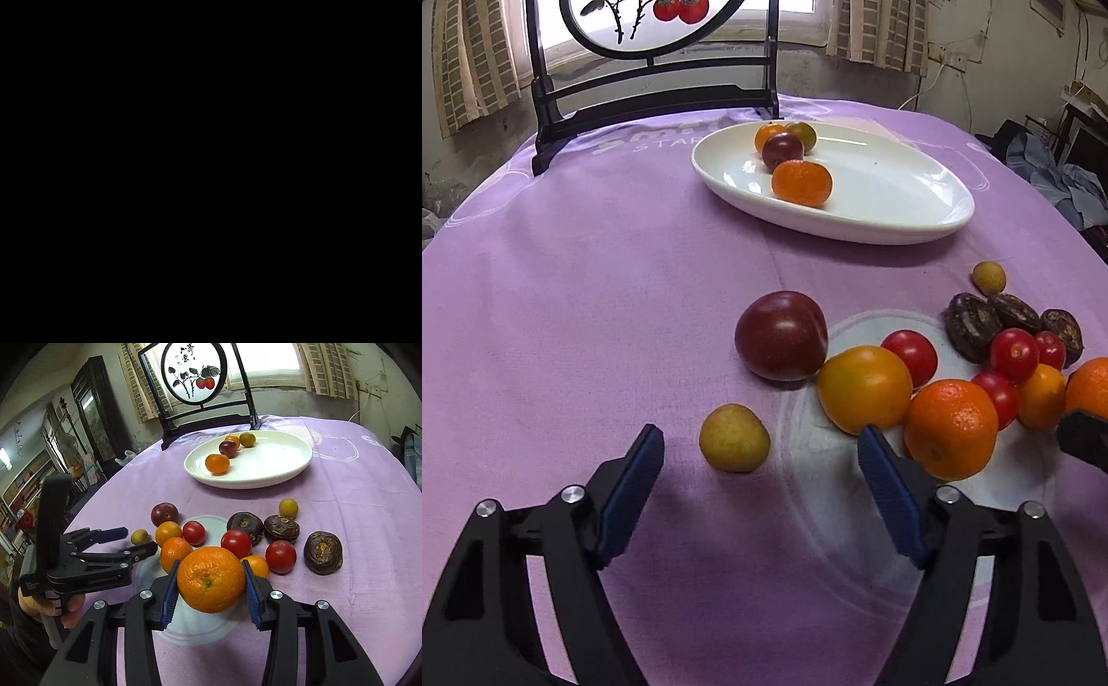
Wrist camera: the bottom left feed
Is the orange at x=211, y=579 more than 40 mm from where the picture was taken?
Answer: yes
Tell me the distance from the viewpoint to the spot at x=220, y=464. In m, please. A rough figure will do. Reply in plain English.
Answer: Along the camera's viewing axis, the spot at x=220, y=464 is 0.27 m out.
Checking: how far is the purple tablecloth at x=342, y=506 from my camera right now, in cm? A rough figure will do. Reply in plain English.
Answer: The camera is separated from the purple tablecloth at x=342, y=506 by 17 cm.
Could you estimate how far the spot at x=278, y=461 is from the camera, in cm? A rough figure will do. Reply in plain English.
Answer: Along the camera's viewing axis, the spot at x=278, y=461 is 28 cm out.
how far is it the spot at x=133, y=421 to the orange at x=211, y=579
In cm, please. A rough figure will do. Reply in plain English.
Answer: The spot at x=133, y=421 and the orange at x=211, y=579 sit about 175 cm from each other.
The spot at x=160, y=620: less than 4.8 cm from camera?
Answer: no
